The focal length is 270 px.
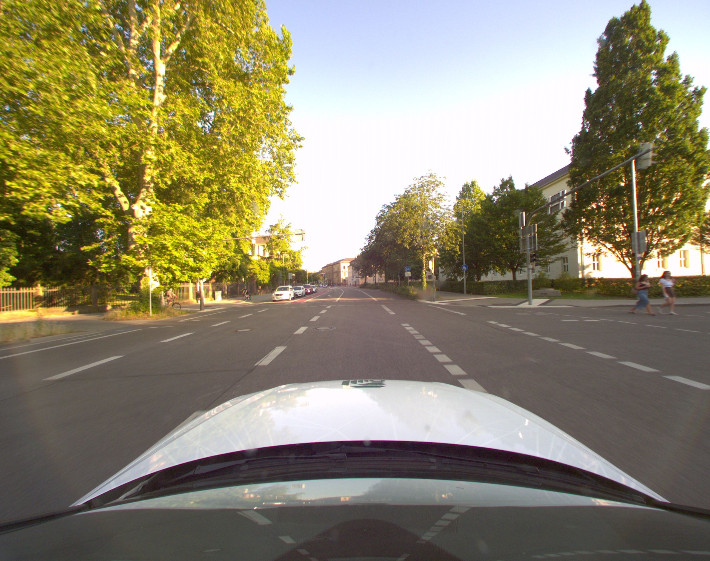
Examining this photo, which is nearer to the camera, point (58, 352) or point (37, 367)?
point (37, 367)

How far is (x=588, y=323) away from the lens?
28.0ft

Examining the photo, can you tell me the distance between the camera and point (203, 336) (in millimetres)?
8392

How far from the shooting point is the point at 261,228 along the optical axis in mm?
76442

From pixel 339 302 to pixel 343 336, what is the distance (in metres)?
13.8

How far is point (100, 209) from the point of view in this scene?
1010 cm

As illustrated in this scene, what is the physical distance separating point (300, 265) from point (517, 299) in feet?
205

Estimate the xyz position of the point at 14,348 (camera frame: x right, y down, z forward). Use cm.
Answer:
(-1084, 216, 833)

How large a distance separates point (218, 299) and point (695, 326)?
34825 mm

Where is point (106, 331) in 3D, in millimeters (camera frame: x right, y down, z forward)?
(-11287, 2284, 11810)

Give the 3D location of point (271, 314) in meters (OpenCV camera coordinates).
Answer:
(-4.72, 1.90, 14.24)

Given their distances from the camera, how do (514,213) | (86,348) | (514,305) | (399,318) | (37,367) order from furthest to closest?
(514,213)
(514,305)
(399,318)
(86,348)
(37,367)

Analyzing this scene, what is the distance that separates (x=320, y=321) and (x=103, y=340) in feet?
23.6

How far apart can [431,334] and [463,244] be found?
25.3 meters

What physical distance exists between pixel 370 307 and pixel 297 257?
188ft

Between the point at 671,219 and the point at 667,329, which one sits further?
the point at 671,219

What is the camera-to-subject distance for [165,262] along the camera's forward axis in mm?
15993

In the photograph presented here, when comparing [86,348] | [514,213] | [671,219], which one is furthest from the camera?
[514,213]

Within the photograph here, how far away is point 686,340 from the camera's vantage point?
6.17 metres

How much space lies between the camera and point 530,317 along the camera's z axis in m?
10.4

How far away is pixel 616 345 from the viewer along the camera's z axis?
589 centimetres

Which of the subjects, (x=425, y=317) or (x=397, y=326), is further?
(x=425, y=317)

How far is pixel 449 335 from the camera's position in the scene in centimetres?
738
